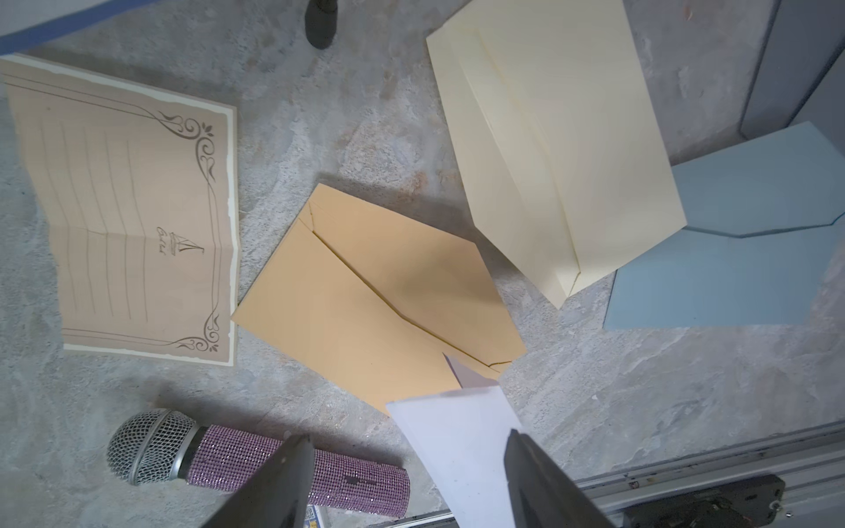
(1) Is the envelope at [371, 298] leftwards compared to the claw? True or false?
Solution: true
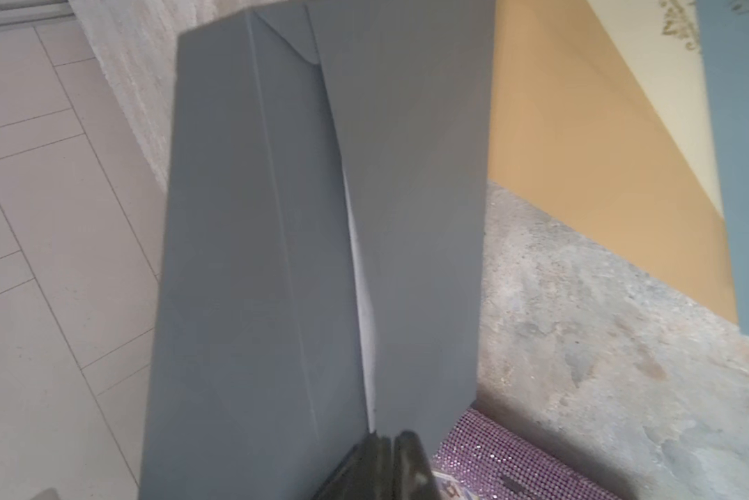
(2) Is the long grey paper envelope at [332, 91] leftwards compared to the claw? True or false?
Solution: true
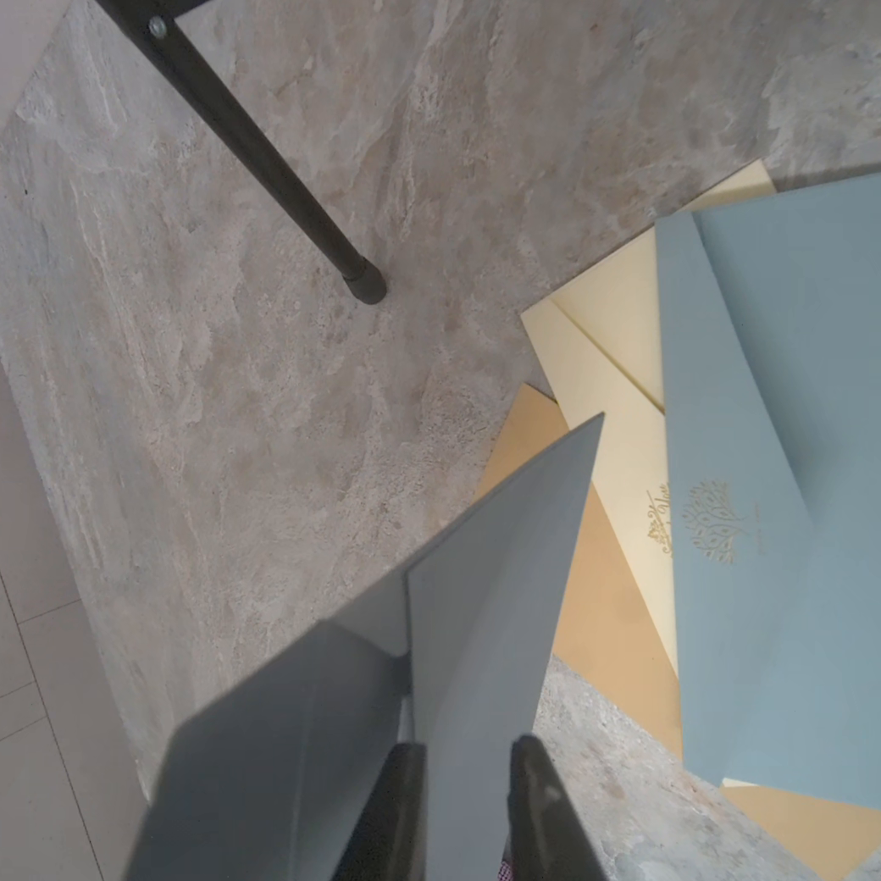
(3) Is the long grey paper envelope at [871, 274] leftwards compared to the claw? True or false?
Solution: false
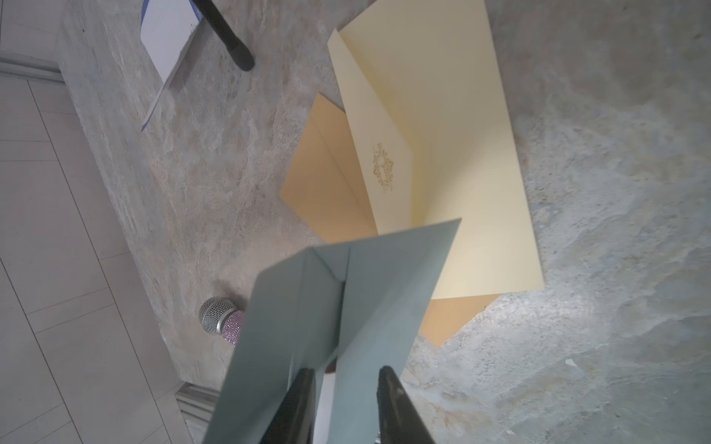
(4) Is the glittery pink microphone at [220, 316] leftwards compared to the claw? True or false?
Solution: true
